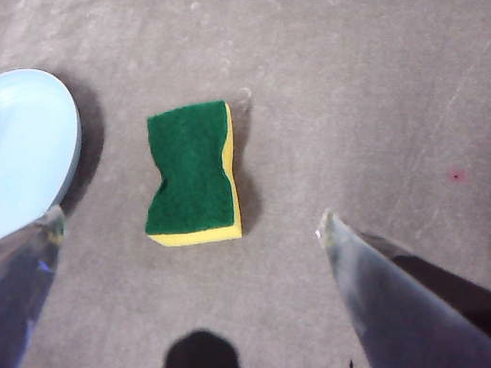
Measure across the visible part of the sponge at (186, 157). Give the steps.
Real size ≈ 10.3 cm
Edges: (182, 107), (195, 243)
Size in pixels = √((195 - 182)² + (243 - 107)²) = 137 px
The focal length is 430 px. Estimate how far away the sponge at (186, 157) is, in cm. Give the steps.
Distance = focal length · real size / size in pixels = 430 · 10.3 / 137 = 32.3 cm
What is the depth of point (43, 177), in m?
0.40
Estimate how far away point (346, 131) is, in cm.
31.2
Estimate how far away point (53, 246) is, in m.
0.12
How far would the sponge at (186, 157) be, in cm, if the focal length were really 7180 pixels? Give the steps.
Distance = focal length · real size / size in pixels = 7180 · 10.3 / 137 = 539.8 cm
